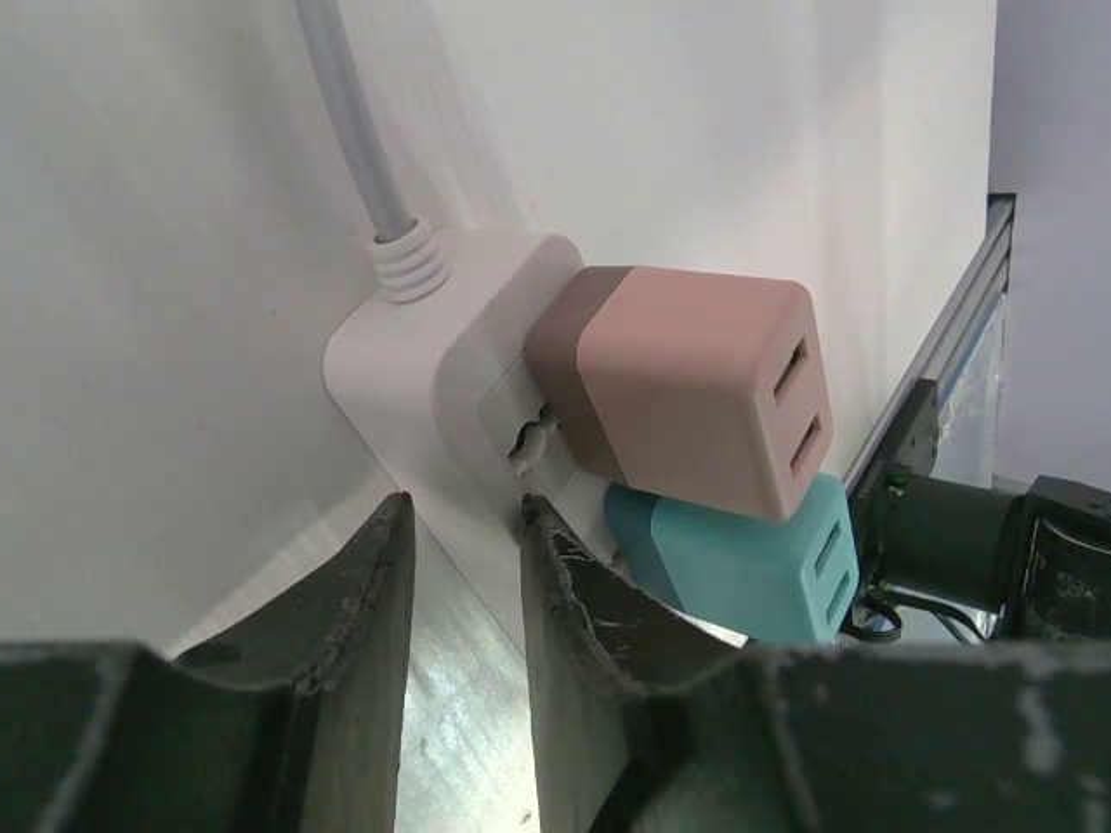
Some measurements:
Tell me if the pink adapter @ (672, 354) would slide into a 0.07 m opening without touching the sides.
yes

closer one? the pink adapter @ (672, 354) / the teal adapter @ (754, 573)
the pink adapter

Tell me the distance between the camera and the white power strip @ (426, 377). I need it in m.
about 0.128 m

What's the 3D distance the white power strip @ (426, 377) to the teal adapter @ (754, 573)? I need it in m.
about 0.079 m

